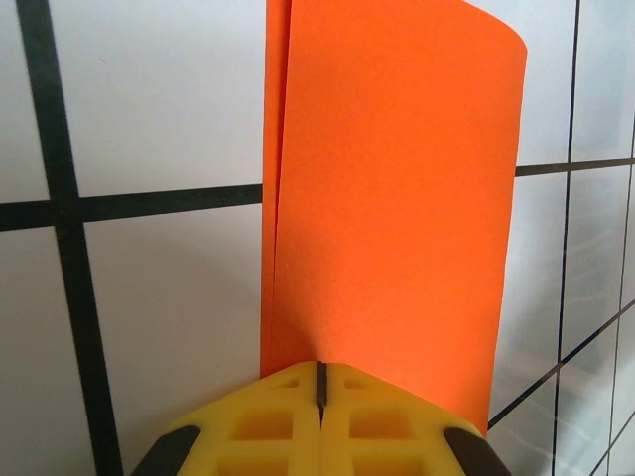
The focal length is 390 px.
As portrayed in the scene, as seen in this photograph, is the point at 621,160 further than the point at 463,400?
Yes

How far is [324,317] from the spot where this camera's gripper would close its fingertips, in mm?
15

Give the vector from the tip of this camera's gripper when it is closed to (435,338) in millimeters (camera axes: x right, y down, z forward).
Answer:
(37, -3, 31)

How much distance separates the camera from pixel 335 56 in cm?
8.9

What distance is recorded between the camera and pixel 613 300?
24.7 cm

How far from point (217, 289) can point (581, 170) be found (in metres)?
0.194

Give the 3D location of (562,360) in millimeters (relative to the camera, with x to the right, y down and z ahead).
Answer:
(127, 62, 201)

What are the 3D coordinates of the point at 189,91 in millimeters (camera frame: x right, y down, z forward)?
(-23, -27, 70)

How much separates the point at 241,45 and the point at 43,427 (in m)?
0.075

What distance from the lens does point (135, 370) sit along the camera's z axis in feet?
0.228

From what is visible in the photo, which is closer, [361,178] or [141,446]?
[141,446]

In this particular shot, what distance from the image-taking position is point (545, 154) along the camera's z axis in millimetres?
164

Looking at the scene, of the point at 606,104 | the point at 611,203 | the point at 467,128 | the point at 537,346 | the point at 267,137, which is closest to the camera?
the point at 267,137

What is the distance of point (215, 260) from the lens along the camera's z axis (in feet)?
0.252

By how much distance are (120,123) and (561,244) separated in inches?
7.58

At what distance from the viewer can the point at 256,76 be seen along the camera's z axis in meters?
0.078

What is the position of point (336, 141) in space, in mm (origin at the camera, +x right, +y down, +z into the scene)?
(5, -23, 92)

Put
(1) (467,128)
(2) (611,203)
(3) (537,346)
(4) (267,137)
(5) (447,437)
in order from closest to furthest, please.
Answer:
1. (5) (447,437)
2. (4) (267,137)
3. (1) (467,128)
4. (3) (537,346)
5. (2) (611,203)

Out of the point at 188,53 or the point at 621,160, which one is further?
the point at 621,160

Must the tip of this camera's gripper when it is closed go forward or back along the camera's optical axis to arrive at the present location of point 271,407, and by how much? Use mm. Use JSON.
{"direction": "back", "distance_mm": 23}

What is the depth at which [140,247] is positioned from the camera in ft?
0.223

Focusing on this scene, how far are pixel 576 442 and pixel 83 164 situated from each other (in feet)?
0.938

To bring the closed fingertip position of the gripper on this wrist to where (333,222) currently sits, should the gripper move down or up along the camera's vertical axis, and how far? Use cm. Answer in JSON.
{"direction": "up", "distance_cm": 3.8}

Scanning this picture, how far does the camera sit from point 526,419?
0.588 feet

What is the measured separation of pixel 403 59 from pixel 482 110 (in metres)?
0.042

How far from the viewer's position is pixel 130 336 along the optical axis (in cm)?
6.8

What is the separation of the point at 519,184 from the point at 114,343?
0.148 metres
